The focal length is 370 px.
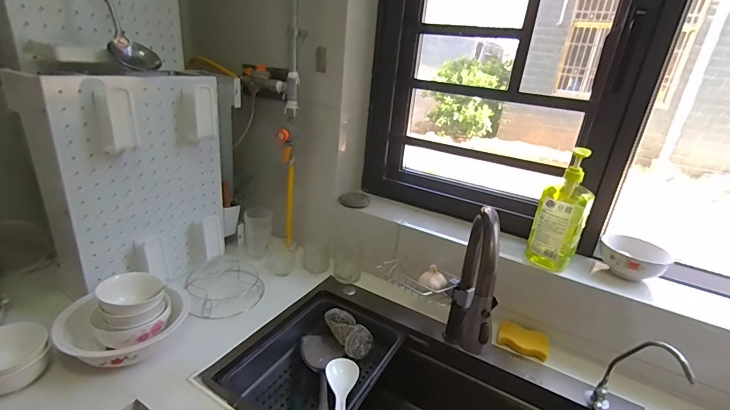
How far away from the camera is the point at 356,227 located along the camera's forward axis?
3.507 feet

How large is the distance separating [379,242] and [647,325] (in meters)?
0.764

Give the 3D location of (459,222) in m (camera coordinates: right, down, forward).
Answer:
(0.266, 0.048, 1.045)

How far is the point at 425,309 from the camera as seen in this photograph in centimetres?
88.3

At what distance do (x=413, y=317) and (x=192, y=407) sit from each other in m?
0.589

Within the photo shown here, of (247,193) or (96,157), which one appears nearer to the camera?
(96,157)

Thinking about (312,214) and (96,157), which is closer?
(96,157)

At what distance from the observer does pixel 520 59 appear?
0.907 m

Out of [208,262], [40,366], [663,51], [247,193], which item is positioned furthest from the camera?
[247,193]

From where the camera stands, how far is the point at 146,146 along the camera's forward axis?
803 mm

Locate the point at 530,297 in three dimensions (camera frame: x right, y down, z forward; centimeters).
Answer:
(46.9, 26.1, 104.6)

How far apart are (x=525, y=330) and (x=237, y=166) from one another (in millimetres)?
881

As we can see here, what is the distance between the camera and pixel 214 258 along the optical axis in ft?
3.285

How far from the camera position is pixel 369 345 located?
891mm

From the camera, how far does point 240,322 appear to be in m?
0.840

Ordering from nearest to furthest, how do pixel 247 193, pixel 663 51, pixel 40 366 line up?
1. pixel 40 366
2. pixel 663 51
3. pixel 247 193

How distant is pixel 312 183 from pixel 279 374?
1.705ft

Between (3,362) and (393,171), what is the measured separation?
38.02 inches

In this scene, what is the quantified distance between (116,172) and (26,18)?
0.316 meters

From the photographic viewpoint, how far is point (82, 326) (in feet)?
2.384

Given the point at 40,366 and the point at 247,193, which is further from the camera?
the point at 247,193

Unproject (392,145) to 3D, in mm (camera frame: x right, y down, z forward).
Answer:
(82, -178, 1114)

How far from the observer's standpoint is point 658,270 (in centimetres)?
78.5
